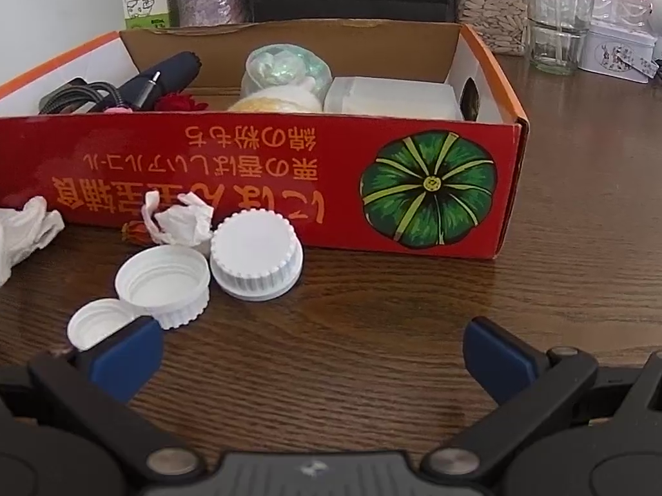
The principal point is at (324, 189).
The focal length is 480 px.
1. What is the position of the white tissue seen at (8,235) in millimetres, measured from the camera along the axes x right, y up, z backward?
-159, -15, -212
